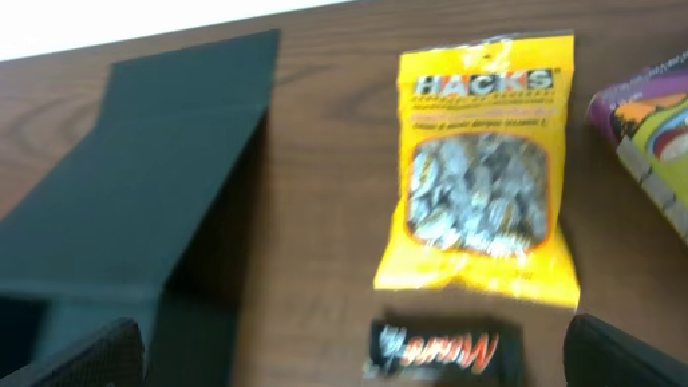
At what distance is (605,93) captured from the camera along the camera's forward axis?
24.3cm

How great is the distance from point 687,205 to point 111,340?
9.74 inches

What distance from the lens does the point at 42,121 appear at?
47.0 cm

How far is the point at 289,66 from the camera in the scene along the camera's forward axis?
36.8 centimetres

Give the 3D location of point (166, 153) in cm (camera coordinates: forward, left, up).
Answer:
(35.2, 14.4, 3.2)

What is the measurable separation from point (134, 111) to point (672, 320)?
0.45 meters

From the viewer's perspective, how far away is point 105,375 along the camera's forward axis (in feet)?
0.27

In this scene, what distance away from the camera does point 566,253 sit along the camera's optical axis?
0.24 meters

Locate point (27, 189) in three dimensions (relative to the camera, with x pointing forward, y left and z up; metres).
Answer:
(0.440, 0.322, 0.004)

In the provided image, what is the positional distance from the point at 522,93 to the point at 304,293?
0.19 meters

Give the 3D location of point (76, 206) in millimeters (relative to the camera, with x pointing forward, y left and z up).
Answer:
(331, 204, -10)

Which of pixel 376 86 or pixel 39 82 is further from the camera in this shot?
pixel 39 82

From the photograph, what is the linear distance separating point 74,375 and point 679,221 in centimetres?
26.3

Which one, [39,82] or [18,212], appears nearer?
[18,212]

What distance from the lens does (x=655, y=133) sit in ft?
0.73

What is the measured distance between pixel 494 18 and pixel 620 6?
0.08 metres

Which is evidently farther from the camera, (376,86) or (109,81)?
(109,81)

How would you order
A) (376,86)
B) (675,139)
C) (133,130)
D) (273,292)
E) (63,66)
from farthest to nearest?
(63,66) > (133,130) > (376,86) > (273,292) > (675,139)

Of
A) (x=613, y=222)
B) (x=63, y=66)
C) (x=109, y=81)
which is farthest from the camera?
(x=63, y=66)

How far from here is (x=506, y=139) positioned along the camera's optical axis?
0.841 ft

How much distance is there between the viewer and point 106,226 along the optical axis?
0.30 metres

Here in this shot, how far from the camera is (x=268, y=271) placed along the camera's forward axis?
1.022ft

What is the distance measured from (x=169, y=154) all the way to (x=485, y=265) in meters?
0.25
